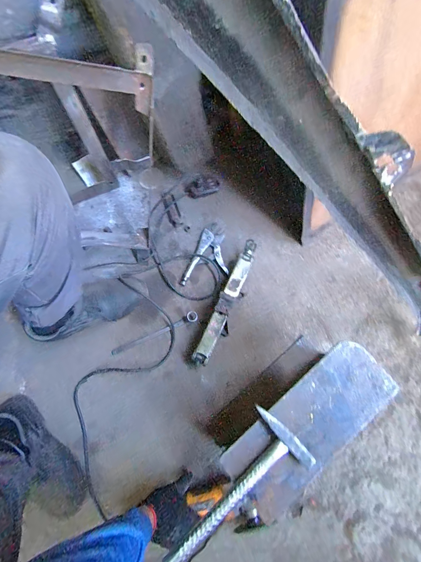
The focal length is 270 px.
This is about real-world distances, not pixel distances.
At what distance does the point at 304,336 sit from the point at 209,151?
0.581 meters

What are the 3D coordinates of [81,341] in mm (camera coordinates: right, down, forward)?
(-359, 166, 724)

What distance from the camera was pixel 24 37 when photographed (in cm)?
52.9

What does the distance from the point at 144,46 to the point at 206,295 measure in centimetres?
56.5

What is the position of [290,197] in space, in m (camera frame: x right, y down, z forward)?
(0.230, -0.244, 0.779)

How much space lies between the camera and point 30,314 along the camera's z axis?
499 millimetres

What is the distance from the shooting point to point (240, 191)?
2.636 feet

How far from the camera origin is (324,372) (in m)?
0.482

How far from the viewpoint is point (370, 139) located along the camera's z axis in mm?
210

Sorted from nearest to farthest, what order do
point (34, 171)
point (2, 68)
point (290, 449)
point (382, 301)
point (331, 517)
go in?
point (34, 171), point (290, 449), point (2, 68), point (331, 517), point (382, 301)

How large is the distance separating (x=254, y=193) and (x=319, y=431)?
62.2cm

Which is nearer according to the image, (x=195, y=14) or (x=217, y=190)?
(x=195, y=14)

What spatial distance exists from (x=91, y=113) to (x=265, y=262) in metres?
0.592

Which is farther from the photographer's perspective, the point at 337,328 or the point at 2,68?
the point at 337,328

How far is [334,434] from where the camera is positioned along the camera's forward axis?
450mm

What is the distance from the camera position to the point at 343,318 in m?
0.757

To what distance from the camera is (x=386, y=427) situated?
2.210ft

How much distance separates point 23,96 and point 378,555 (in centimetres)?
135.4

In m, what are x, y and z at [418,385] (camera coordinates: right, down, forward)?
(0.543, 0.272, 0.718)

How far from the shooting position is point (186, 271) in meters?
0.758

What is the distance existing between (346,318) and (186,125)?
67.8 centimetres

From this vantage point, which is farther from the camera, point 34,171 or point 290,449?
point 290,449

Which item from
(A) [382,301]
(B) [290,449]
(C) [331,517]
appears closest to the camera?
(B) [290,449]
